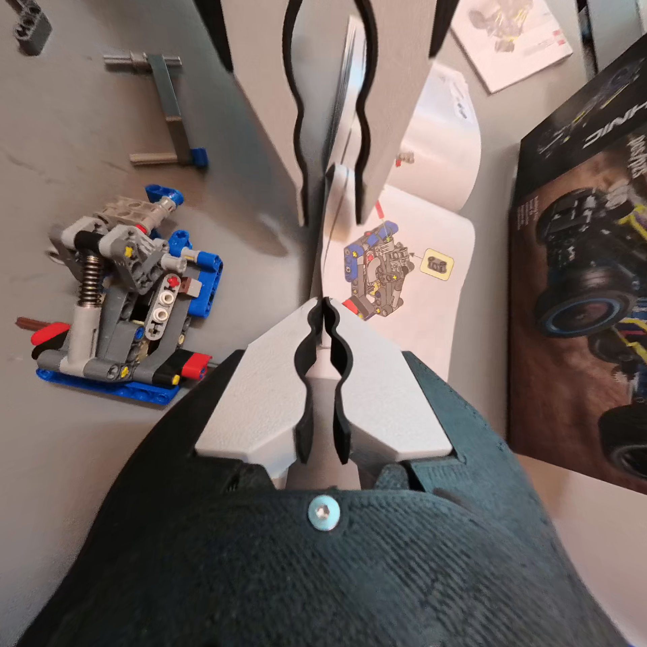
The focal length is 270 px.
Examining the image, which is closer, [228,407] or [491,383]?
[228,407]

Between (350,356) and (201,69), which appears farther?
(201,69)

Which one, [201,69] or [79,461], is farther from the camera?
[201,69]

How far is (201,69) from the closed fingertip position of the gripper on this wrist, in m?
0.164

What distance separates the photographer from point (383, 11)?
0.087m

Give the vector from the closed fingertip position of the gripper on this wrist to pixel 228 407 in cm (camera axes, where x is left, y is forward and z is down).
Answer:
(2.6, -7.9, 3.7)

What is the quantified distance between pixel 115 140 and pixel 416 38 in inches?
6.22

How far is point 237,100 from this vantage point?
173mm

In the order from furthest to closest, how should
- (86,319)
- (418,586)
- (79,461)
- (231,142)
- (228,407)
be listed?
1. (231,142)
2. (79,461)
3. (86,319)
4. (228,407)
5. (418,586)

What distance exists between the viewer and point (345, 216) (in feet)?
0.549

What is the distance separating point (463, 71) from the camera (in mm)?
234

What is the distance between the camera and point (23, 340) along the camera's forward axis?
127 millimetres

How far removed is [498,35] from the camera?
0.249m

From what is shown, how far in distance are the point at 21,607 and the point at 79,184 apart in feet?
0.641

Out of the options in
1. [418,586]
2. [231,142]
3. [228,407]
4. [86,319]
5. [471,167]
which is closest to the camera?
[418,586]

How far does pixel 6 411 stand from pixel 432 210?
256mm

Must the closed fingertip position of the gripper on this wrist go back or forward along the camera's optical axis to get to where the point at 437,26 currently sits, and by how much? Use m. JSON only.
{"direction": "back", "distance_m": 0.063}

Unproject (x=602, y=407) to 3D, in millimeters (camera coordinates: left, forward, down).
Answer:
(-147, 144, 45)

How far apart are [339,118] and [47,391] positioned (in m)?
0.224

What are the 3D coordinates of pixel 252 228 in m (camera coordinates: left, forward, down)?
(0.043, 0.165, -0.057)

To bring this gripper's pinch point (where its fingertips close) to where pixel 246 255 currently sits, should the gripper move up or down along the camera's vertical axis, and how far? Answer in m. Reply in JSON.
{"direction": "up", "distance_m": 0.026}

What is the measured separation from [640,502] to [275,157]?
0.370m

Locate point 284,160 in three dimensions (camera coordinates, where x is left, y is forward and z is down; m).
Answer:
(0.016, 0.115, -0.069)

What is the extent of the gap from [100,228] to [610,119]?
0.928ft

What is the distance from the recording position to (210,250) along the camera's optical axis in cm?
15.6

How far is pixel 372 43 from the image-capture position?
94 millimetres

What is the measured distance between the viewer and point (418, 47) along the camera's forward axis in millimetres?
93
